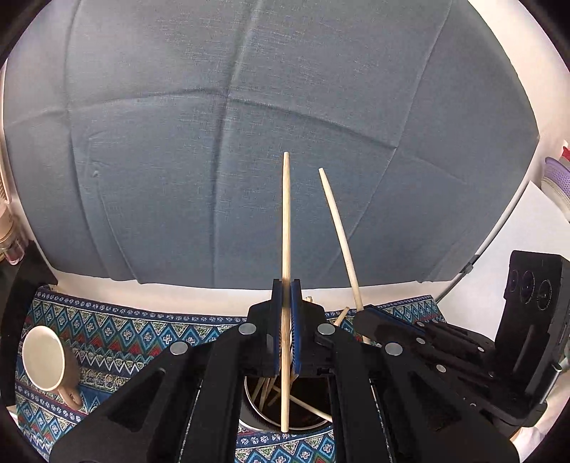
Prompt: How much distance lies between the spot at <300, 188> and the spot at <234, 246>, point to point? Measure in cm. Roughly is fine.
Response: 12 cm

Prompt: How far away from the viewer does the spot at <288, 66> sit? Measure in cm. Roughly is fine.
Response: 16 cm

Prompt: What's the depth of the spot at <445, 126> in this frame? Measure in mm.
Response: 226 mm

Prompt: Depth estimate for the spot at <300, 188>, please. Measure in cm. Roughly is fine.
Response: 26 cm

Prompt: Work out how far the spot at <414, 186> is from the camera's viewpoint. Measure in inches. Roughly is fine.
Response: 11 in

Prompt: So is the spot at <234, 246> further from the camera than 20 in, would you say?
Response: Nope

